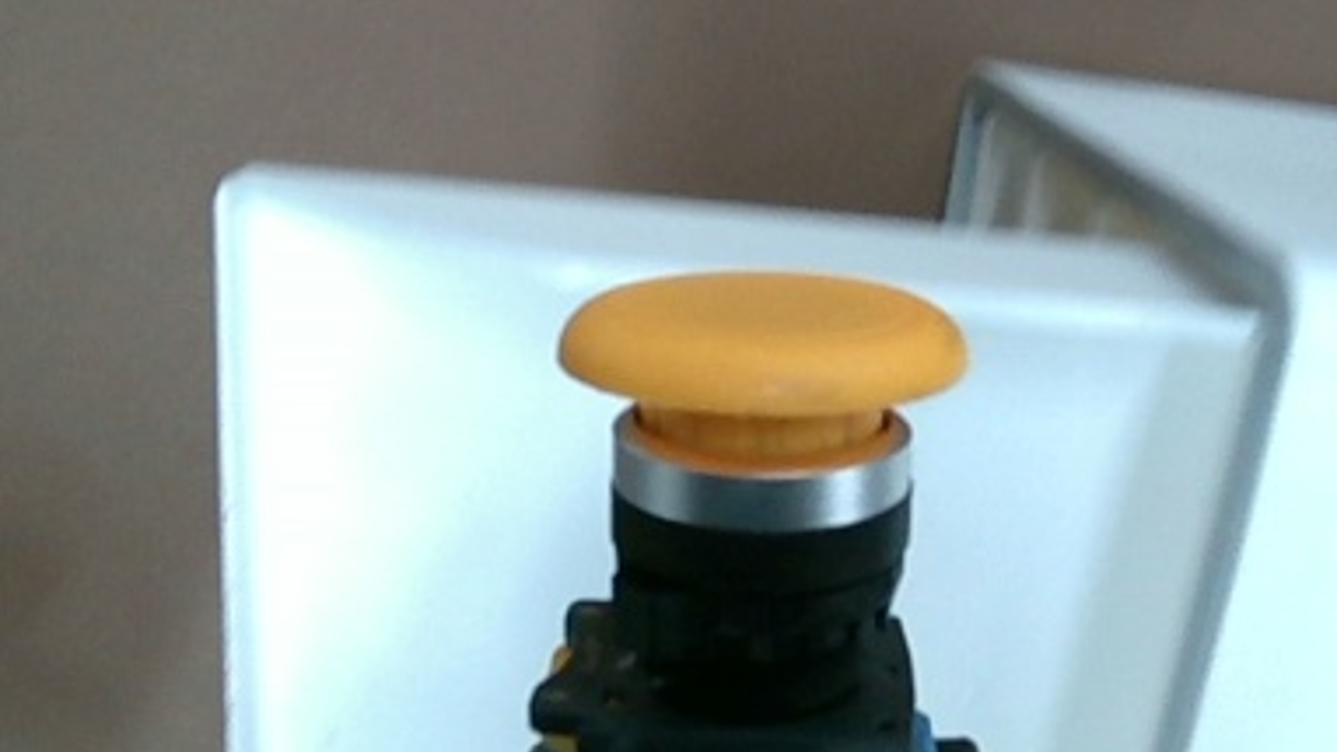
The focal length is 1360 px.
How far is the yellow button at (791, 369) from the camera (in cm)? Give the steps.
Actual span ~ 3.9 cm
Opposite edges: (565, 369), (964, 369)
Span in pixels = 964 - 565 = 399 px
Distance from the camera = focal length * actual span / span in pixels = 1360 * 3.9 / 399 = 13.3 cm
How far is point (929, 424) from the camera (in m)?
0.31
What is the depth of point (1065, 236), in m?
0.40
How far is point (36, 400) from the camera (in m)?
0.53
